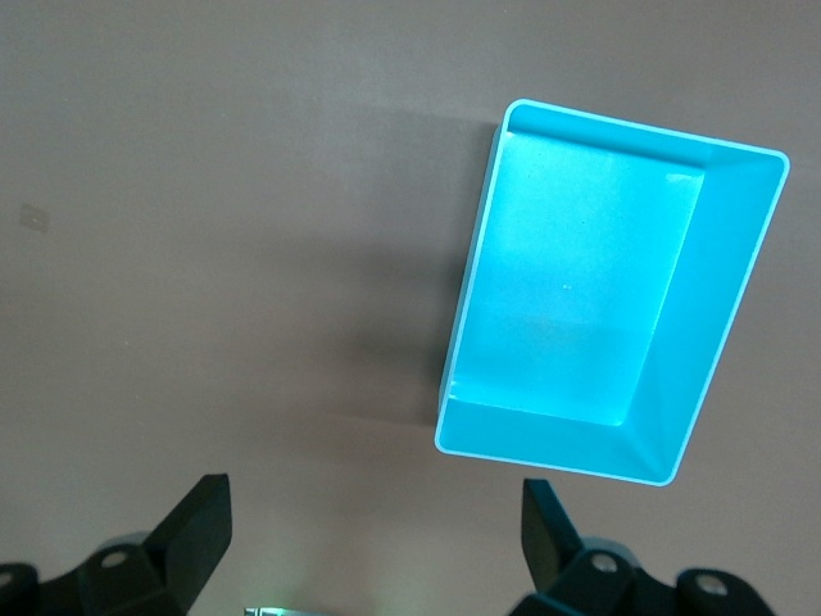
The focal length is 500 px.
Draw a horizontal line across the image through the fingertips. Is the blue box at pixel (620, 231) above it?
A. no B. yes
B
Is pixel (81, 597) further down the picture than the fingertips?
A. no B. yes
B
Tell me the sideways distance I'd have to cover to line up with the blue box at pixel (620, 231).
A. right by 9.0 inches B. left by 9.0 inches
A
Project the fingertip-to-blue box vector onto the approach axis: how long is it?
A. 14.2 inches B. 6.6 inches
A
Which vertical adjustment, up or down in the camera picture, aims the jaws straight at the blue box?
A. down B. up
B
